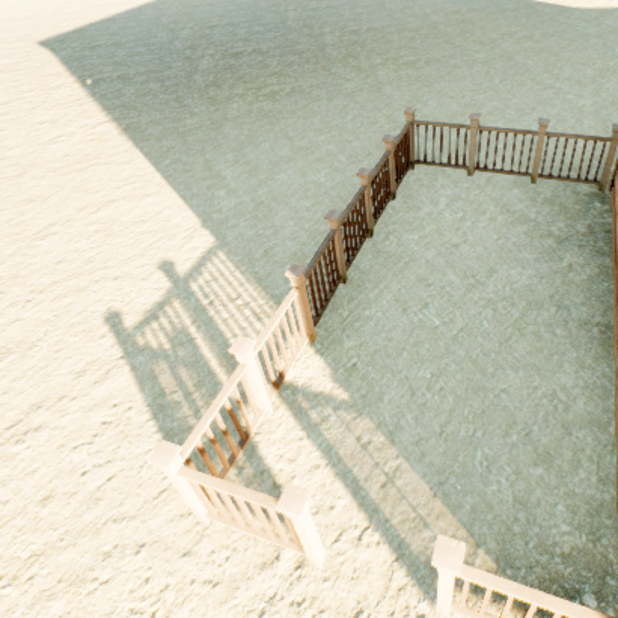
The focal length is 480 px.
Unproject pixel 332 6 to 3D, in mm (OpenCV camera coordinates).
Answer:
(895, -11119, 16809)

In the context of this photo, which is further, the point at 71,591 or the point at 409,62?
the point at 409,62

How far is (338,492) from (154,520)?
154 centimetres

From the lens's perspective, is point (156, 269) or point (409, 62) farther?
point (409, 62)

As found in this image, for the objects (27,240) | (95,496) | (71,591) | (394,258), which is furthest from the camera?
(27,240)

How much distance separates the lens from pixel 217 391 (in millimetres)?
5254

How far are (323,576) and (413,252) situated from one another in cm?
393

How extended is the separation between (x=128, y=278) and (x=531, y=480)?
5.45 meters

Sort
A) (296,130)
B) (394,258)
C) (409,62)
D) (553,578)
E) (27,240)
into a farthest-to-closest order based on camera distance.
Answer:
(409,62), (296,130), (27,240), (394,258), (553,578)

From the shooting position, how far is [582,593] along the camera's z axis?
134 inches

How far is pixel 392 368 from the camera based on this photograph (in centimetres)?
506

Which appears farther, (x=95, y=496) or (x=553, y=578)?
(x=95, y=496)

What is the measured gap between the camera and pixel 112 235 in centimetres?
767

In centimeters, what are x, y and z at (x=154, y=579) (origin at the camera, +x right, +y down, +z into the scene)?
(-112, 203, 409)

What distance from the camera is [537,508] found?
3836 mm

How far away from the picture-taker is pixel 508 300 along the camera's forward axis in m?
5.44

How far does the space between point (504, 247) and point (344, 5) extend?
15.0 metres

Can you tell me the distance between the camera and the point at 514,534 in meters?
3.75

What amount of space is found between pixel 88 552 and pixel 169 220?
15.6 ft

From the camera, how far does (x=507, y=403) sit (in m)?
4.53

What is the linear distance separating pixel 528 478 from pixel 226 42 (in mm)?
15047

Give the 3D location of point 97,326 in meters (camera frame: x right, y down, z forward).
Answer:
(-2.47, 0.17, 6.26)

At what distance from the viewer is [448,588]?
10.1 ft
